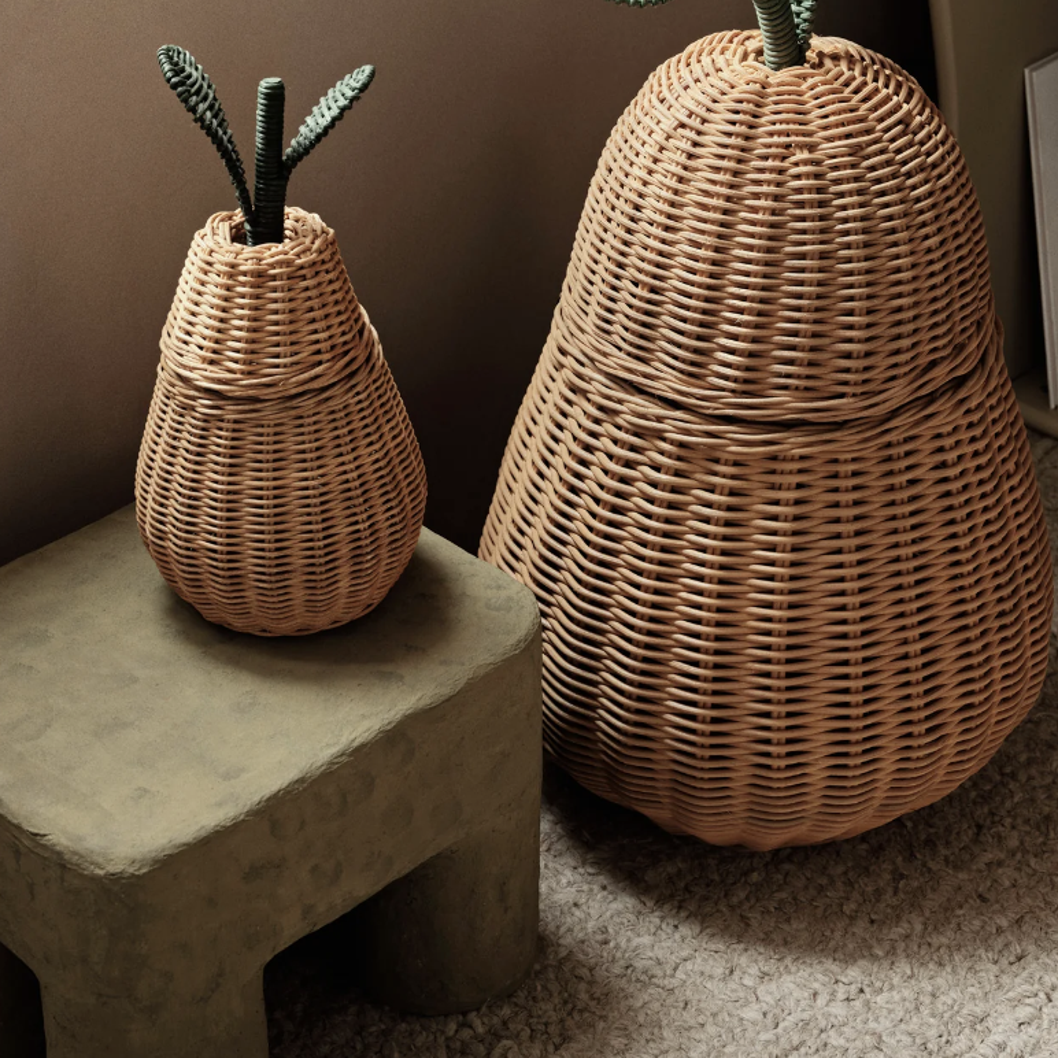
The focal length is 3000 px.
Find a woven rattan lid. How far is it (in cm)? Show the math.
Location: (780, 236)
Edge pixels: (581, 219), (986, 255)
Apparent size = √((986 - 581)² + (255 - 219)²) = 407 px
Physical size ≈ 25.3 cm
Distance from the camera = focal length × physical size / apparent size = 3000 × 25.3 / 407 = 186.5 cm
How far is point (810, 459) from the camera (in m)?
1.88
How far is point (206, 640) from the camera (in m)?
1.85
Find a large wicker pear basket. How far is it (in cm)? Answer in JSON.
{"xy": [779, 458], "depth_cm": 188.3}
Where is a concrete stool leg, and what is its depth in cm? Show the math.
Location: (457, 923)
Edge pixels: (378, 1001), (539, 842)
Apparent size = √((539 - 378)² + (1001 - 842)²) = 226 px
Physical size ≈ 14.4 cm
Distance from the camera = focal length × physical size / apparent size = 3000 × 14.4 / 226 = 191.2 cm
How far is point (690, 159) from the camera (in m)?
1.87
